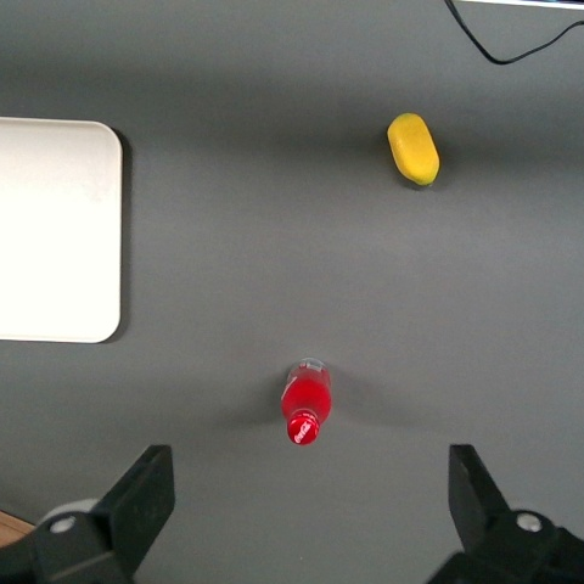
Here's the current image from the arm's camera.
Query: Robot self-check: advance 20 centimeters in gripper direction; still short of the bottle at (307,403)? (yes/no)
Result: Yes.
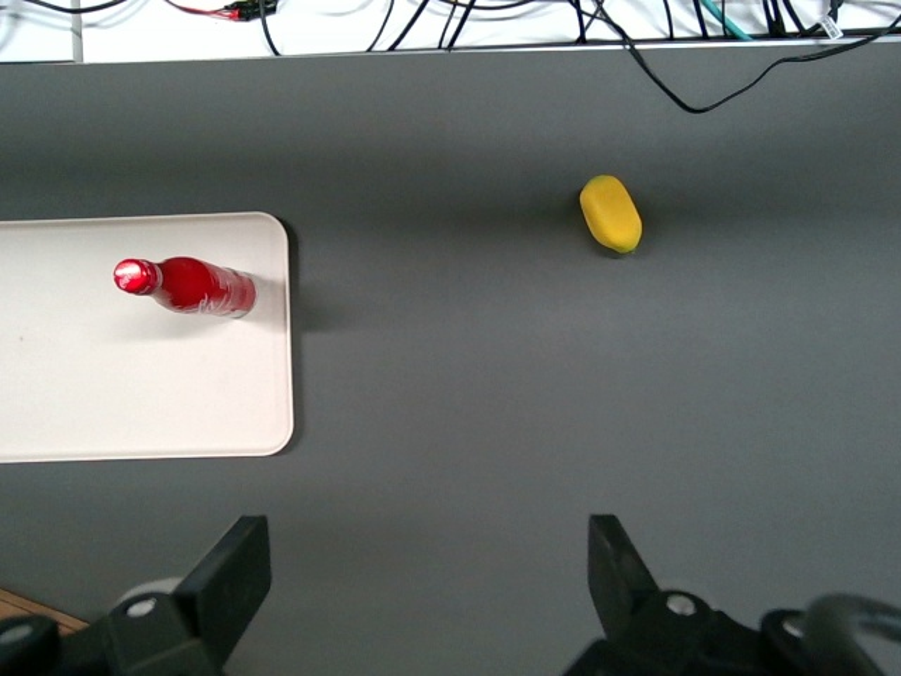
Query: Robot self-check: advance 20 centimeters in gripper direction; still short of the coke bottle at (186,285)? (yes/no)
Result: Yes.
